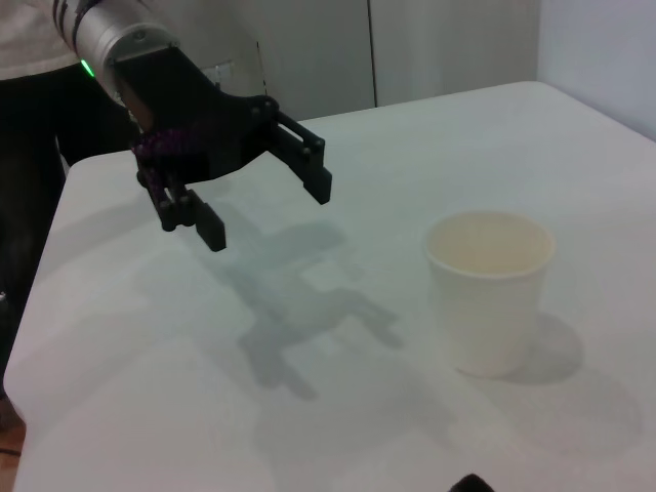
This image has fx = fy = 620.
- the cup near (491,290) depth (from camera): 34 centimetres.
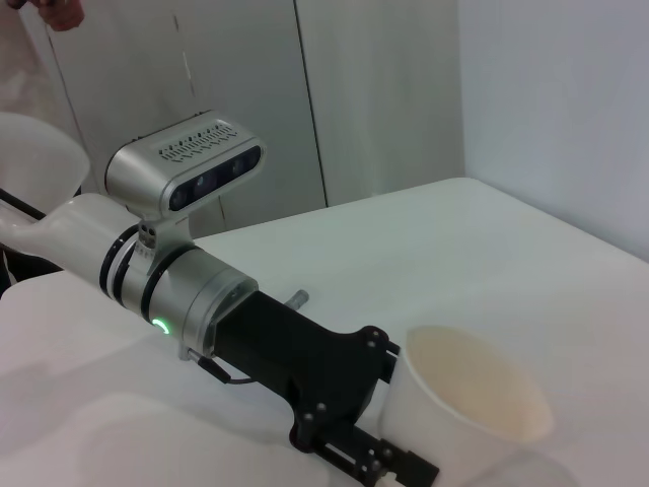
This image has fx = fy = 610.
- the surface at (55,59) depth (from camera): 151 centimetres.
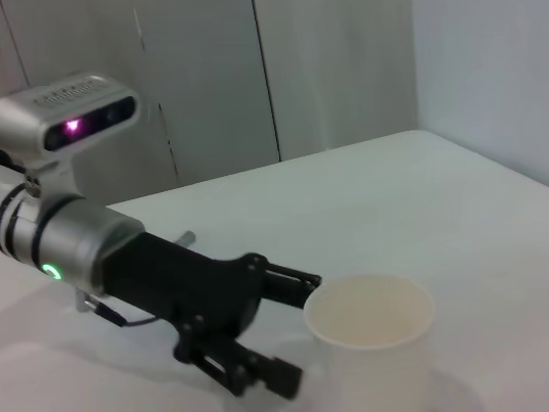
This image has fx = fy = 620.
- the surface at (265,244) depth (from camera): 61 centimetres.
